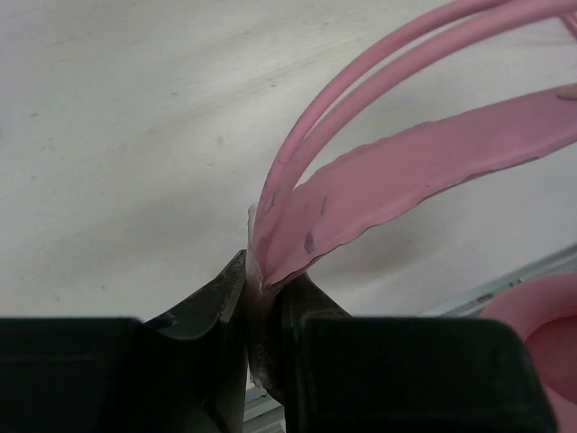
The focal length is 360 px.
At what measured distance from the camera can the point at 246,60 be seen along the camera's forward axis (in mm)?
252

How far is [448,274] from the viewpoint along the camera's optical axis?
309 mm

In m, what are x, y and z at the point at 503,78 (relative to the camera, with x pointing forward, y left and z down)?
(0.278, -0.177, -0.112)

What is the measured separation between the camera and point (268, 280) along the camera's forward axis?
10.1 cm

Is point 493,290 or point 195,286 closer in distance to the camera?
point 195,286

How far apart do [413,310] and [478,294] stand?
0.205 ft

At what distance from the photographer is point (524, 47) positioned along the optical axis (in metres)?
0.275

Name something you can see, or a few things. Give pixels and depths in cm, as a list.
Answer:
- flat pink headband [406, 171]: 8.7 cm

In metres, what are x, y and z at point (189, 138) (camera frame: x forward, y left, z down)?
(0.258, 0.067, -0.059)

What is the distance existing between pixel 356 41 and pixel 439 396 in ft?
0.901

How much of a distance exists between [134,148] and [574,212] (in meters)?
0.374

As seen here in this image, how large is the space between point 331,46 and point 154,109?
0.136 metres

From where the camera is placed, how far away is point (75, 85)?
24.1 centimetres

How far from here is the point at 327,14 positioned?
25.2 cm

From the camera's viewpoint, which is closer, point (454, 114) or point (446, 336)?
point (446, 336)

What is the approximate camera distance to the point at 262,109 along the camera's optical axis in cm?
26.0

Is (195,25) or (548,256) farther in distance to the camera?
(548,256)

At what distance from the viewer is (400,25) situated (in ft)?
0.851
